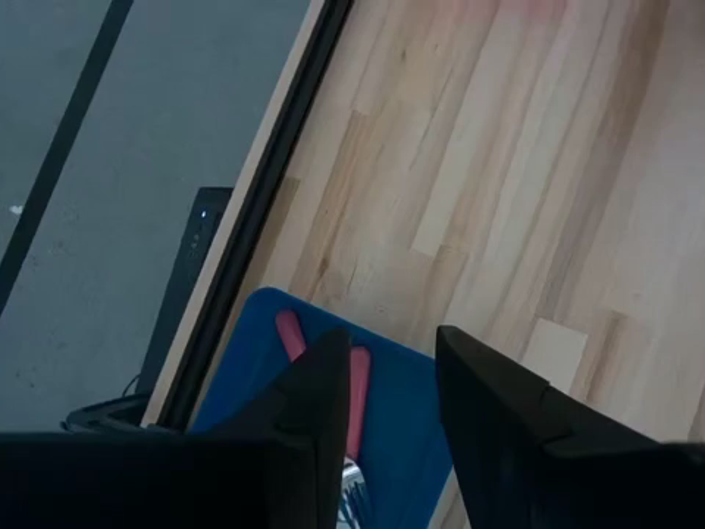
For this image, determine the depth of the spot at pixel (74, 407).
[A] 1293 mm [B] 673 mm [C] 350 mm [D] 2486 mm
[A]

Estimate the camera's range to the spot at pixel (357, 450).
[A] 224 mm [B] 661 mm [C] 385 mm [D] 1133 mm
[C]

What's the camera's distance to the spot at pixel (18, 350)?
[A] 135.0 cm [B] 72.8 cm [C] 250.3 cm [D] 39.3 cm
[A]

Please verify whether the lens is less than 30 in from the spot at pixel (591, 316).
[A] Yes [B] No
[A]

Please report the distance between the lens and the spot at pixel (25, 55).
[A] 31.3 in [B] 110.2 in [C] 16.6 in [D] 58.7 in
[D]

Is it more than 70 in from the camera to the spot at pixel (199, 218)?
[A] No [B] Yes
[A]

